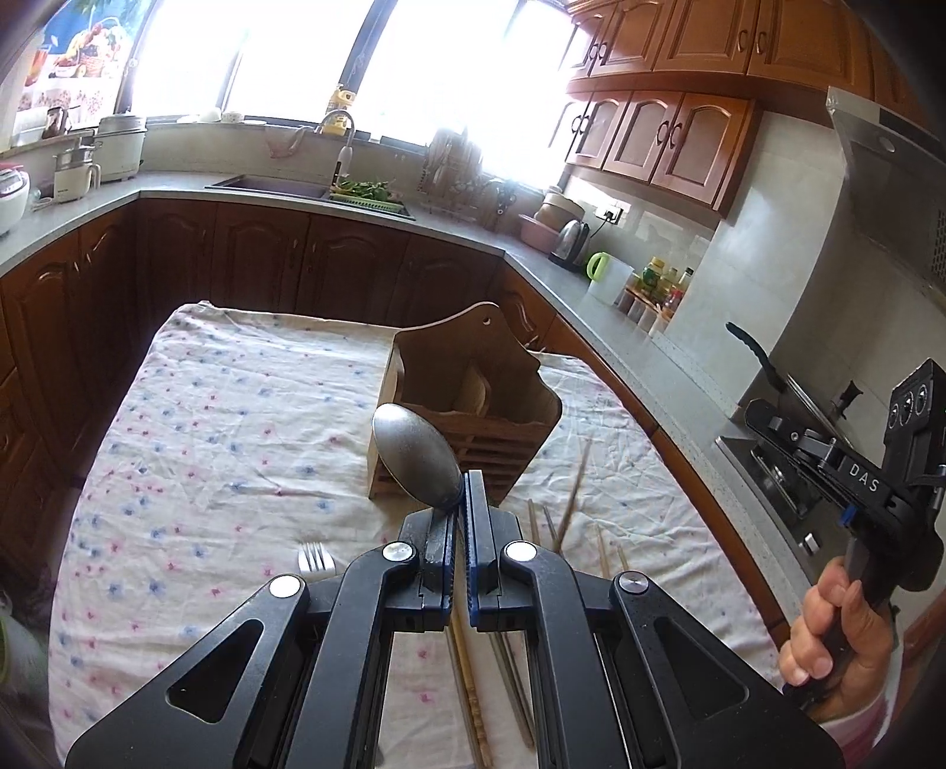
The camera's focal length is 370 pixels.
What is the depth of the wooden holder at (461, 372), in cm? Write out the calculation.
Actual size: about 15.6 cm
Opposite edges: (407, 329), (541, 445)
Size in pixels = sqrt((541 - 407)^2 + (445 - 329)^2) = 177 px
Depth = focal length * actual size / size in pixels = 370 * 15.6 / 177 = 32.6 cm
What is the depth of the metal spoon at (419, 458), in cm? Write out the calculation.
Actual size: about 3.6 cm
Opposite edges: (377, 408), (456, 503)
Size in pixels = sqrt((456 - 377)^2 + (503 - 408)^2) = 124 px
Depth = focal length * actual size / size in pixels = 370 * 3.6 / 124 = 10.7 cm
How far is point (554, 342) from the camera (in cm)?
96.1
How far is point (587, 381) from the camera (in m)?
0.684
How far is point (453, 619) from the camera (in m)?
0.252
